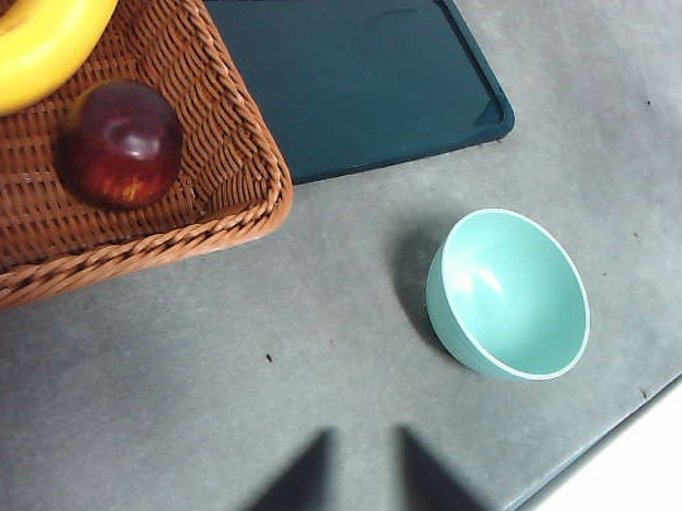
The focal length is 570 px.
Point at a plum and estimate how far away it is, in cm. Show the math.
Location: (123, 142)
Edge pixels: (120, 80), (120, 209)
Span in pixels = 209 - 80 = 129 px
True span ≈ 6.4 cm
Distance = focal length × true span / span in pixels = 570 × 6.4 / 129 = 28.3 cm
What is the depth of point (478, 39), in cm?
54.6
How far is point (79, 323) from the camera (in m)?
0.30
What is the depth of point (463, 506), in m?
0.09
